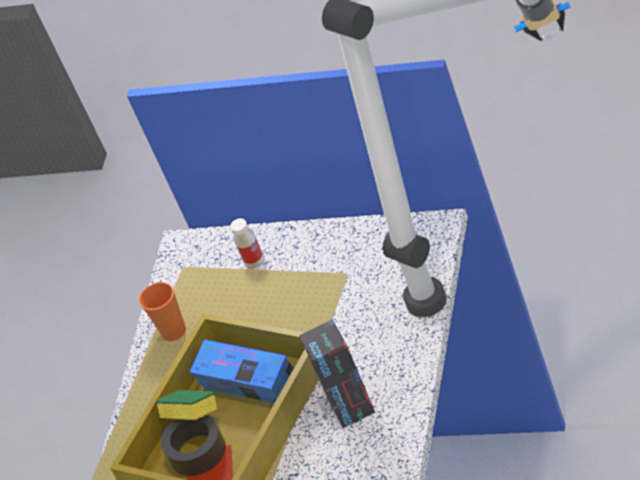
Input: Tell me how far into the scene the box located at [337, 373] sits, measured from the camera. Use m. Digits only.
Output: 4.08
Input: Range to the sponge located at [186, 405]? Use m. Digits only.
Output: 4.18
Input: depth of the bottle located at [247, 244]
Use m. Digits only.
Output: 4.47
